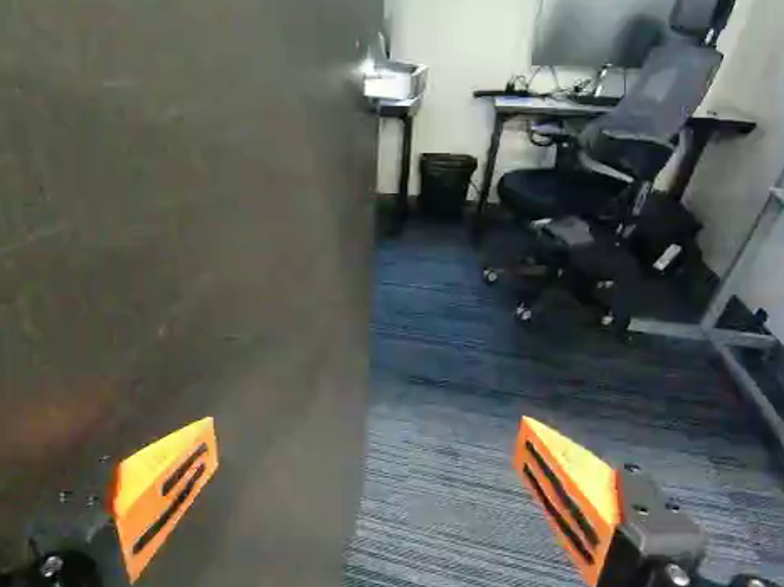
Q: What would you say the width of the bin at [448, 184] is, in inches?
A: 12.8 in
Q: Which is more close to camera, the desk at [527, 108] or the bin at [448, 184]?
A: The desk, I think.
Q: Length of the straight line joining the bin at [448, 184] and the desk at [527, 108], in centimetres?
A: Best guess: 65.2 cm.
